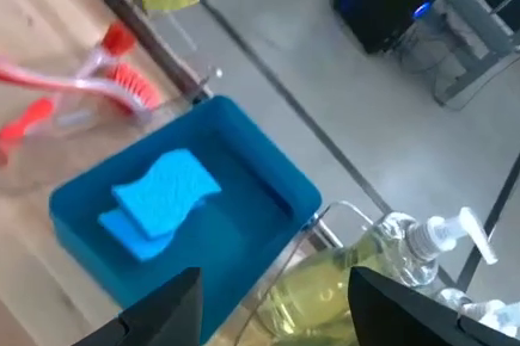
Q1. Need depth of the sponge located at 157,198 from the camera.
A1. 40.1 cm

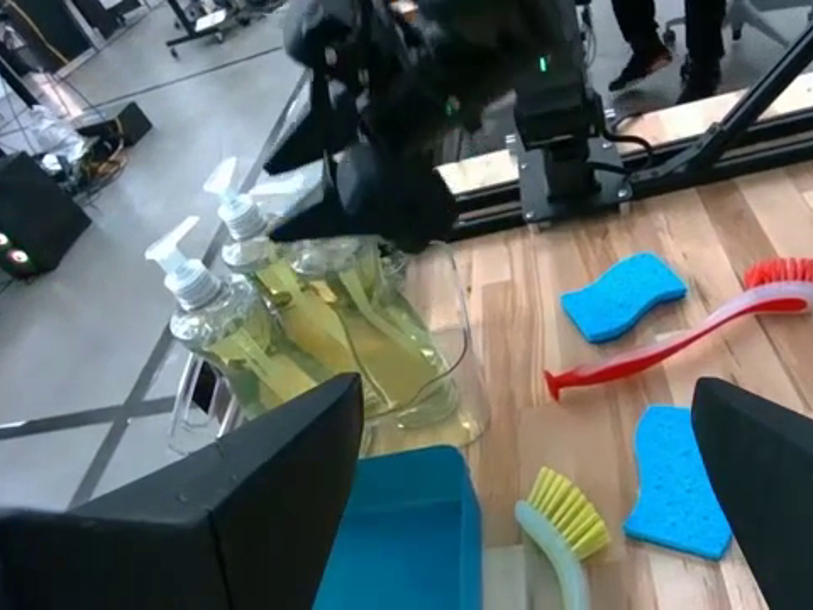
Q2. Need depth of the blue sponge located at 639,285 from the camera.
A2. 56.0 cm

